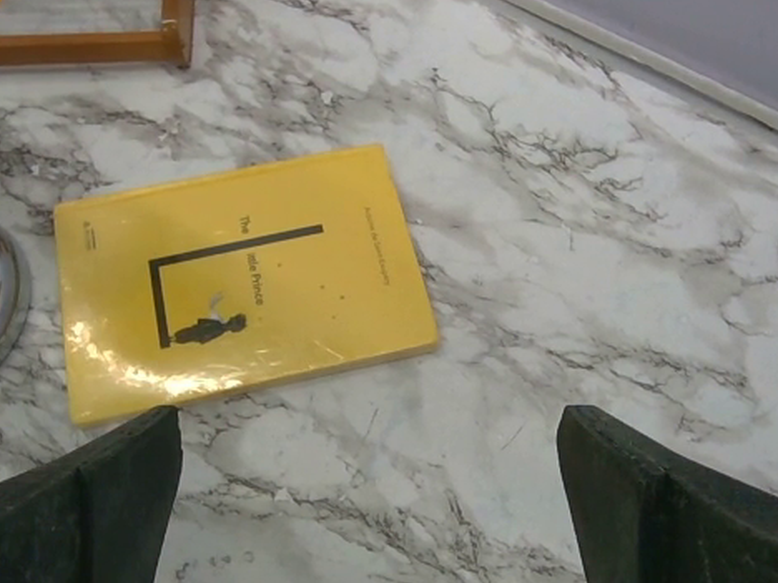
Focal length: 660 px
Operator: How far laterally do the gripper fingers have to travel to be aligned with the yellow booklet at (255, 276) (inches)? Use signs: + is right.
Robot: -3.1
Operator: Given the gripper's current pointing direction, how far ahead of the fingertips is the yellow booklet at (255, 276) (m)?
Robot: 0.204
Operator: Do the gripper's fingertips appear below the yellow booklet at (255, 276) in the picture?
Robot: yes
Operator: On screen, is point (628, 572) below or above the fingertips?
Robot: below
